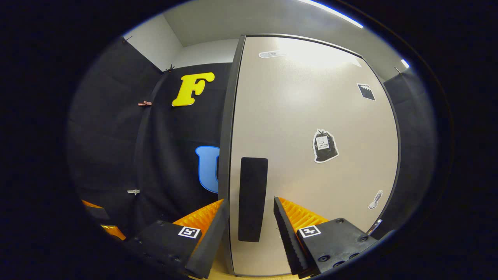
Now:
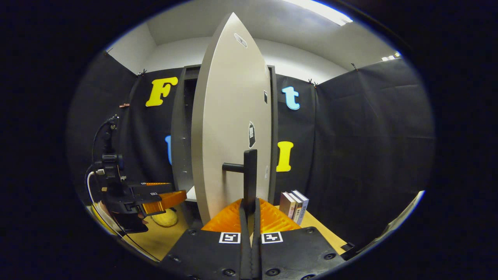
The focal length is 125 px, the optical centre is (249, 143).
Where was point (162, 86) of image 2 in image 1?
[194, 82]
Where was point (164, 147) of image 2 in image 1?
[194, 160]
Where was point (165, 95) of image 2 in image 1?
[198, 92]
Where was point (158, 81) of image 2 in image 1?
[190, 77]
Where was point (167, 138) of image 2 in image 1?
[199, 149]
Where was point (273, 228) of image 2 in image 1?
on the gripper
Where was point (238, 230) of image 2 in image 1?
on the gripper
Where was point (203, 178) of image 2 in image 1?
moved
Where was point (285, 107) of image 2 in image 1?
hidden
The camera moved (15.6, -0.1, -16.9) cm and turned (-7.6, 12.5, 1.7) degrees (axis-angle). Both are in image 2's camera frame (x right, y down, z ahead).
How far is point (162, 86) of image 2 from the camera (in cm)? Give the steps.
In image 1: (194, 82)
Lens distortion: too large to triangulate
Depth ≈ 59.4 cm
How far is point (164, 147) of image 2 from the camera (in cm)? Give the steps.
In image 1: (194, 160)
Lens distortion: too large to triangulate
Depth ≈ 65.3 cm
